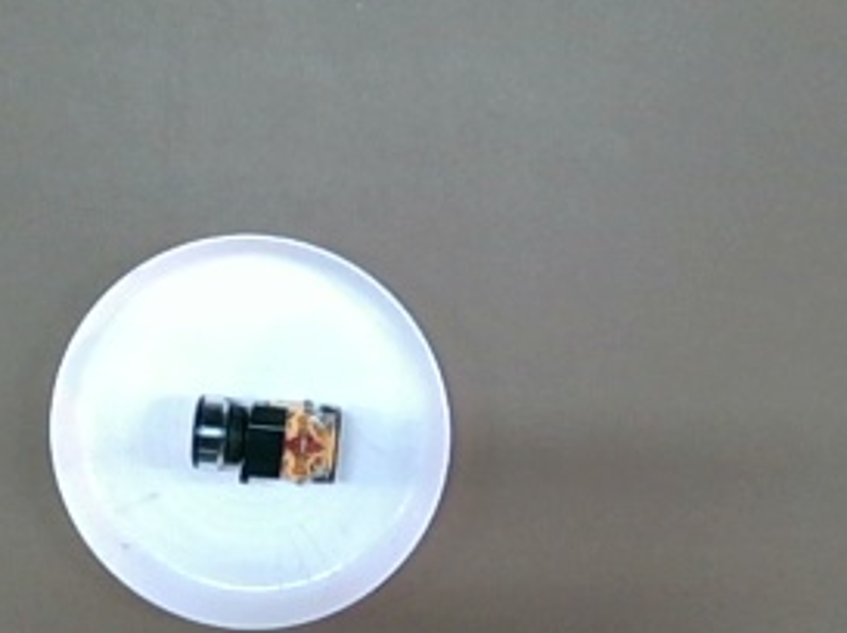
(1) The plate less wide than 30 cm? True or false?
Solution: true
